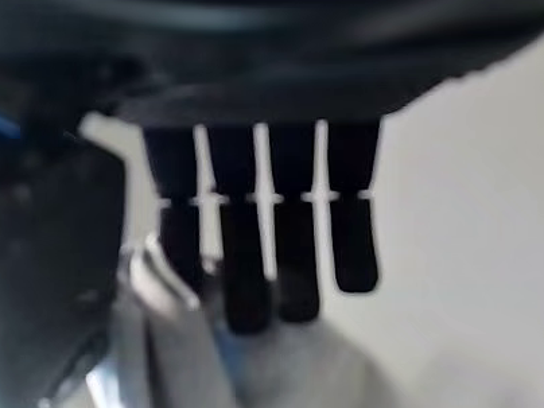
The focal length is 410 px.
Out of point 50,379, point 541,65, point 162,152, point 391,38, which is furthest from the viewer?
point 541,65

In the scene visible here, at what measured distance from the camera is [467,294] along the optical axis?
24.07 inches

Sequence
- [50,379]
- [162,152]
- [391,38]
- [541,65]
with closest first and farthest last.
[391,38], [50,379], [162,152], [541,65]

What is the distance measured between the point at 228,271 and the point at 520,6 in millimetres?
92

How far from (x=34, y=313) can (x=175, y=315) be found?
3.8 centimetres

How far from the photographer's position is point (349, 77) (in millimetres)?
65

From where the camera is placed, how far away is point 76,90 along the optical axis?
0.062 metres

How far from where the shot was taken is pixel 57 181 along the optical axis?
0.214ft

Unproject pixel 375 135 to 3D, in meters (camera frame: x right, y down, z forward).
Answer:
(0.029, -0.020, 0.116)

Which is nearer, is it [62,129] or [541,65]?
[62,129]

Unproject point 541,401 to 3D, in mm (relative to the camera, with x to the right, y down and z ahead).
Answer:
(381, 280, 559)

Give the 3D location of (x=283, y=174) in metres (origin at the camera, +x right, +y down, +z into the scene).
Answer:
(0.003, -0.009, 0.118)

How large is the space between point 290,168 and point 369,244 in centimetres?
3.3

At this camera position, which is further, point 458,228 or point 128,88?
point 458,228

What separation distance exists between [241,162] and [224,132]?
0.42 inches

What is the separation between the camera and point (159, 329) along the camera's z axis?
4.00 inches

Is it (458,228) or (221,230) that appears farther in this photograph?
(458,228)

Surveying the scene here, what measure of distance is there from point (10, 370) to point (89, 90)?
0.052 m

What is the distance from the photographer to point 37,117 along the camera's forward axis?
6.2 cm

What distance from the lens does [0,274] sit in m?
0.062

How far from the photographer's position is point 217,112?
0.079 metres

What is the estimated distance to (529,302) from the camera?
0.560 meters

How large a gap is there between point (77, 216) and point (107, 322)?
0.030 metres
